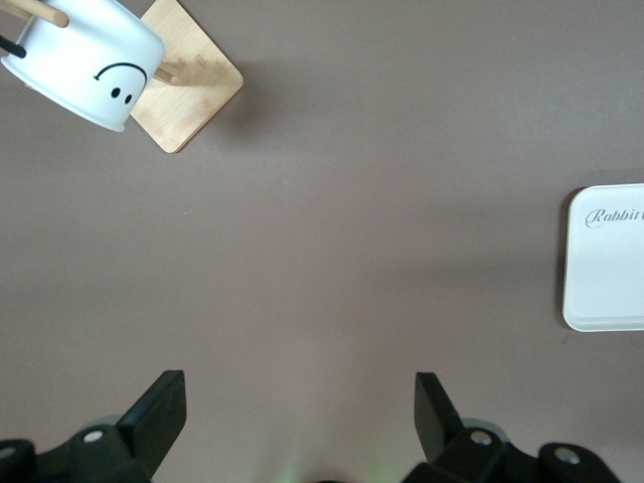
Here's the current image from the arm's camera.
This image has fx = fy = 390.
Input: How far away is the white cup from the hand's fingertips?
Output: approx. 29.1 centimeters
